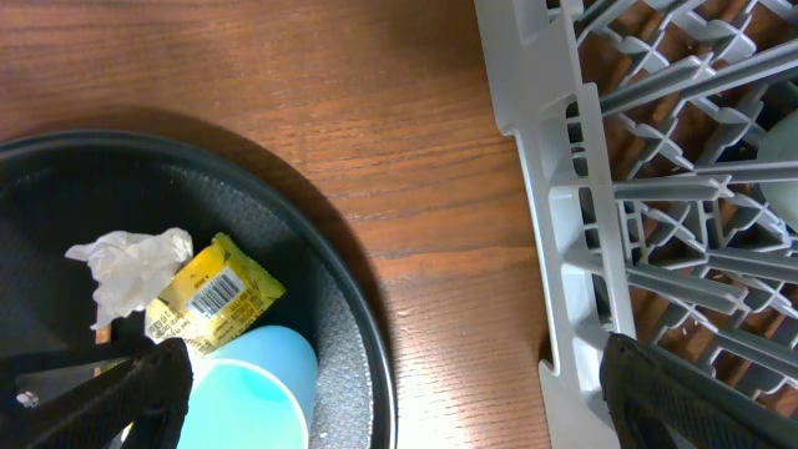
Query: Scanning the photo bottom row first and moving up, which gets encountered later, the tissue or the blue cup?
Result: the tissue
Query: After a horizontal flip of this frame, like a selfie preview, where would the blue cup appear: right or left?
Result: right
Query: Is the round tray seen at [92, 182] closer to the image's right edge than to its left edge?
Result: no
